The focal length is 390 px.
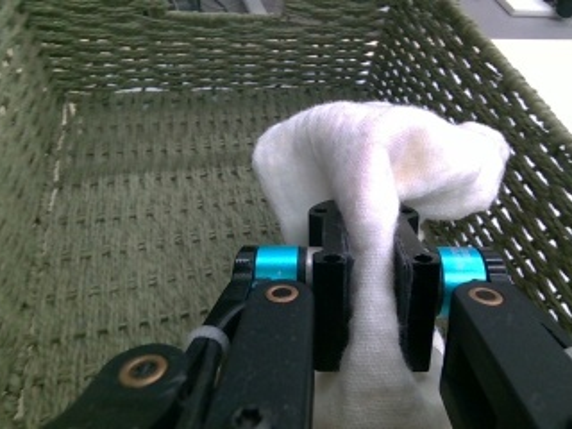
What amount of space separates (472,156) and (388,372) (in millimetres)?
76

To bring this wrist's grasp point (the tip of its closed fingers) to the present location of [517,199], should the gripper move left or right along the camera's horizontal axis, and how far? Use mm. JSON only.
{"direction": "right", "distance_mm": 100}

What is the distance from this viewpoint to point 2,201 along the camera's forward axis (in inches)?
7.69

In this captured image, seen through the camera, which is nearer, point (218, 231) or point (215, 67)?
point (218, 231)

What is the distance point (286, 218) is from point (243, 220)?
116 millimetres

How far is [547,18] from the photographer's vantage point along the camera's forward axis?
6.303 feet

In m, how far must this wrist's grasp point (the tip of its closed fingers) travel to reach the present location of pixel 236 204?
0.162

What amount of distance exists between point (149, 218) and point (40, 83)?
11.2 centimetres

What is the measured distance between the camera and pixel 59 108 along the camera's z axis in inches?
11.68

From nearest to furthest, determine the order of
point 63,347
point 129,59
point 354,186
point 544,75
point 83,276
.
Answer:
point 354,186 → point 63,347 → point 83,276 → point 129,59 → point 544,75

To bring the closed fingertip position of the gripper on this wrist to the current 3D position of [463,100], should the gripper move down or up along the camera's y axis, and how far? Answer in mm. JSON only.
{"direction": "up", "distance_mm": 76}

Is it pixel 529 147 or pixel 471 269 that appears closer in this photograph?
pixel 471 269

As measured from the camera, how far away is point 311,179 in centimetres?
13.1

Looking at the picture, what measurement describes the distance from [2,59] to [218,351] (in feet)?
0.748

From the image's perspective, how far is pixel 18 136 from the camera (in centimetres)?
22.1

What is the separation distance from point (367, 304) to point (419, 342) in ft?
0.043

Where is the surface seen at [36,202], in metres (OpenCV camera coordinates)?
(-0.147, -0.007, 0.243)

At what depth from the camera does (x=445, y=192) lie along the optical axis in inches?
4.97

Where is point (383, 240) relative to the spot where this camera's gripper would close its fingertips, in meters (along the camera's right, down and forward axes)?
(0.003, -0.001, -0.022)

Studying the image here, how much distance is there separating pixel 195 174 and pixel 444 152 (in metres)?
0.196

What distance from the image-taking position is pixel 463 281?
78 millimetres

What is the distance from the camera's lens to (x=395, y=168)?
4.50 inches

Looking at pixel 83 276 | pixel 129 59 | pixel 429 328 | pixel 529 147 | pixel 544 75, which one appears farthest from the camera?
pixel 544 75

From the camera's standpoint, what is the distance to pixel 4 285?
7.61 inches

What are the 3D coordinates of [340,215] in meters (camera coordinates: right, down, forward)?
(0.015, 0.000, 0.103)

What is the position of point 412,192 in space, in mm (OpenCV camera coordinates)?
(39, -7, 118)

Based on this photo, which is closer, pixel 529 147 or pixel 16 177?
pixel 529 147
